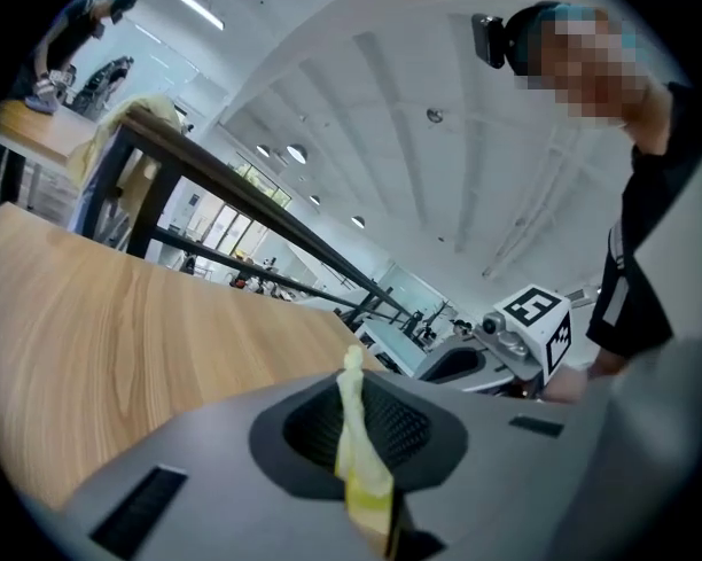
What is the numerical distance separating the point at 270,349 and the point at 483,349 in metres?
0.39

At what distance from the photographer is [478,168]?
2.24 m

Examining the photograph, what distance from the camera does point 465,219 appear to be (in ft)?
11.80

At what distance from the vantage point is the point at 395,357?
45.10 inches

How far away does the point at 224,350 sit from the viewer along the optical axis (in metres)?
0.26

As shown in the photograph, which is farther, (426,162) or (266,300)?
(426,162)

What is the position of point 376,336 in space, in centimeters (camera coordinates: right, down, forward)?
(19.4, 42.1, 125.3)

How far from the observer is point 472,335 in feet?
0.66

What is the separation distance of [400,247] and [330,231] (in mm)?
2905

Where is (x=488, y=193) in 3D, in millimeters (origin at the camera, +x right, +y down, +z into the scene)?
(2479, -1594, 2501)

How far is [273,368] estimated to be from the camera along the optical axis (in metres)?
0.31

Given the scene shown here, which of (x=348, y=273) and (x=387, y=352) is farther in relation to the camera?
(x=387, y=352)

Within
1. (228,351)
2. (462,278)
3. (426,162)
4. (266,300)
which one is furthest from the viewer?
(462,278)

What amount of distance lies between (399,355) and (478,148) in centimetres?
309.4

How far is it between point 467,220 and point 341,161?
12.834ft

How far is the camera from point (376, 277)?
21.054 feet

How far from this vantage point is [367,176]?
4.69 metres
